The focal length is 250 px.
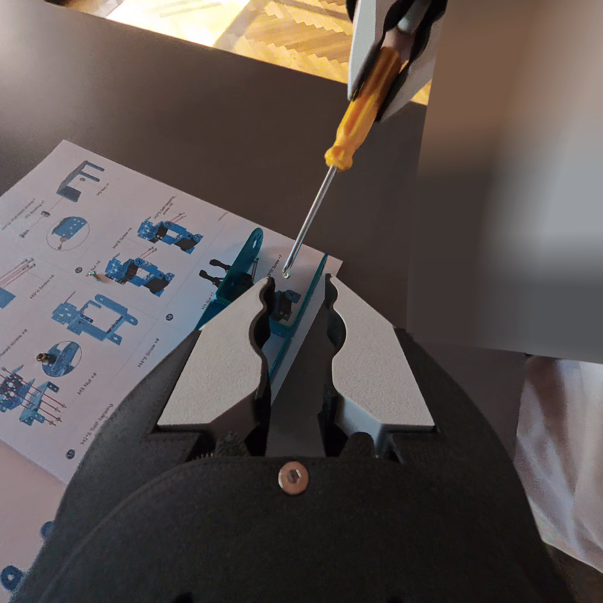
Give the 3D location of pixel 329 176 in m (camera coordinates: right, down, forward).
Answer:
(0.017, -0.077, 0.156)

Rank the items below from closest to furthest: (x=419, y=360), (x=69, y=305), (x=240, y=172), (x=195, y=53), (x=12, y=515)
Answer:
(x=419, y=360), (x=12, y=515), (x=69, y=305), (x=240, y=172), (x=195, y=53)

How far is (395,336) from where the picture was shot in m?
0.091

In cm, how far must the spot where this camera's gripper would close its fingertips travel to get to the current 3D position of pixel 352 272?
6.2

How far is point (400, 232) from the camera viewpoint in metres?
0.212

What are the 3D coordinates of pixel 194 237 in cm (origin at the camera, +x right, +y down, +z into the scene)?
(-8.8, -5.2, 20.7)

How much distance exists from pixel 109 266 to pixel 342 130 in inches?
7.67

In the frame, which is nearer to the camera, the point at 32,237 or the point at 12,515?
the point at 12,515

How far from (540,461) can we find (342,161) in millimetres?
219

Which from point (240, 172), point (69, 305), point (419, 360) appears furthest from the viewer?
point (240, 172)

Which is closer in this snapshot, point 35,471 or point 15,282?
point 35,471

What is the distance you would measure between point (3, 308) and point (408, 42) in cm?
35.6

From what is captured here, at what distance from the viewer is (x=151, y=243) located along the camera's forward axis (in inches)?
8.05

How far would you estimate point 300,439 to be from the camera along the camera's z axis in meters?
0.160

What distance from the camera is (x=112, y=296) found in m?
0.189

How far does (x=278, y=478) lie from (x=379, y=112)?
0.612 feet

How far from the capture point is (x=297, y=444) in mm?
159

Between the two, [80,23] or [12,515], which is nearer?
[12,515]

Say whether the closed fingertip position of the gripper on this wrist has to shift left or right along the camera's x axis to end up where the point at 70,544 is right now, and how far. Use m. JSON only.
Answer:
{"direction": "left", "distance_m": 0.041}

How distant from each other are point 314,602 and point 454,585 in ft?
0.069

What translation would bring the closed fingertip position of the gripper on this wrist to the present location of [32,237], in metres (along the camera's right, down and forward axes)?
(-0.217, -0.038, 0.052)

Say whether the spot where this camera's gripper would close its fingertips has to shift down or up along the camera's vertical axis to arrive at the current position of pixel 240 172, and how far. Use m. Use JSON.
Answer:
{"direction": "up", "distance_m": 0.103}

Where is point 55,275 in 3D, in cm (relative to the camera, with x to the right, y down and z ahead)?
(-18.9, -2.0, 19.4)

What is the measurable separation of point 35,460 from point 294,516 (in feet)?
0.657

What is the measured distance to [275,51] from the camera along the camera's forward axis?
7.177ft

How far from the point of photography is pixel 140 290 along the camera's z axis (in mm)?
191

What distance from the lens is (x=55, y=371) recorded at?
17.0cm
